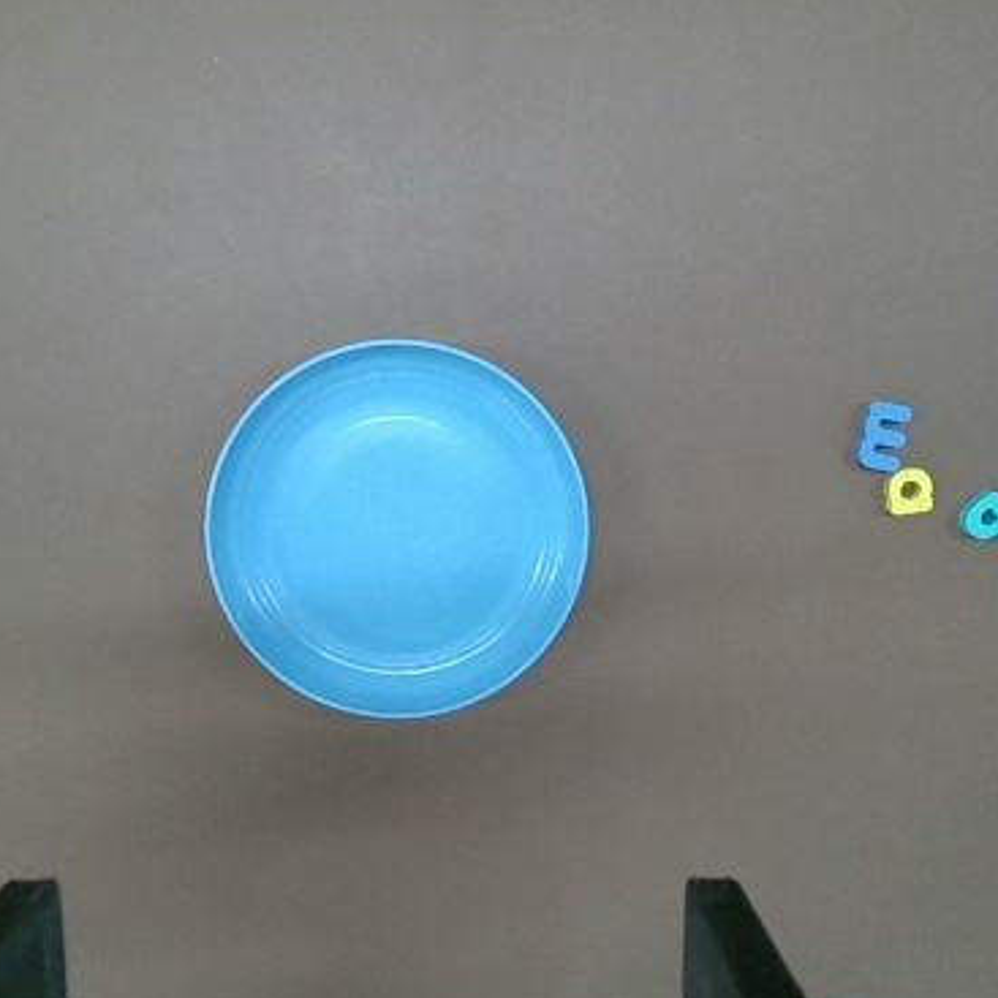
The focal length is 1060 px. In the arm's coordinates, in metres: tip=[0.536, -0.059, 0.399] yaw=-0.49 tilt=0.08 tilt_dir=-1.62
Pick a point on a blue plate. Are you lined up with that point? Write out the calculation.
Blue plate: at (395, 507)
Going straight down, the gripper lands at: (398, 501)
Offset right in the picture ≈ -0.001 m
Offset up in the picture ≈ -0.002 m
Picture right, in the arm's axes = (cos(yaw), sin(yaw)) = (cos(-0.49), sin(-0.49)) = (0.882, -0.471)
Picture up, in the arm's axes = (-sin(yaw), cos(yaw)) = (0.471, 0.882)
Move = offset right · picture right + offset up · picture up = -0.001 · (0.882, -0.471) + (-0.002) · (0.471, 0.882) = (-0.002, -0.001) m
Target = tip + move = (0.536, -0.059) + (-0.002, -0.001) = (0.534, -0.060) m
Length of the move = √((-0.002)² + (-0.001)²) = 0.002 m
Lined up (within 0.02 m)? 0.002 < 0.02, so yes
